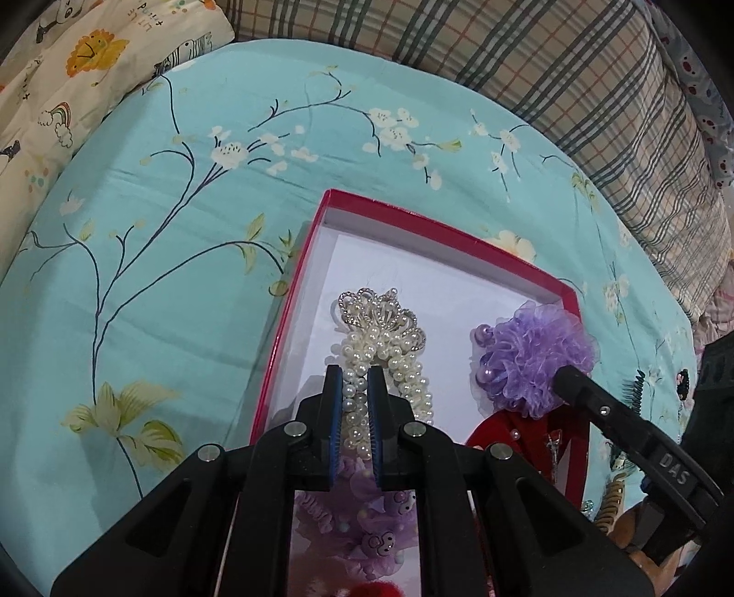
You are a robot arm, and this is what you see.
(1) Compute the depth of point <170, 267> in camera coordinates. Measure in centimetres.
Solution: Around 13.0cm
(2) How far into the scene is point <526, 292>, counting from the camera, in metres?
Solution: Around 0.193m
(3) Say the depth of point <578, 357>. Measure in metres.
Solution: Around 0.137m
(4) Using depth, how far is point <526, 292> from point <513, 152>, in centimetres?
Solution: Around 15.0cm
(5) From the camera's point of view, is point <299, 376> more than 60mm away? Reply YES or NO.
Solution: YES
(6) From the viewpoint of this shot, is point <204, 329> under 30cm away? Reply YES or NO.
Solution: YES
